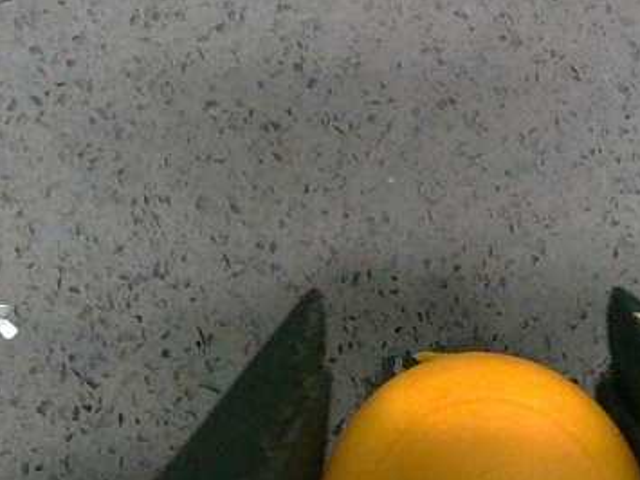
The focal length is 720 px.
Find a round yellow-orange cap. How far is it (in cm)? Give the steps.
Location: (480, 464)
Edges: (330, 461), (635, 461)
Apparent span = 635 - 330 = 305 px
Real span: about 3.4 cm
Distance = focal length * real span / apparent span = 720 * 3.4 / 305 = 8.0 cm
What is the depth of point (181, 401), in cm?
14.3
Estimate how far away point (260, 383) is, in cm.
7.7
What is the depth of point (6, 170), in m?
0.151
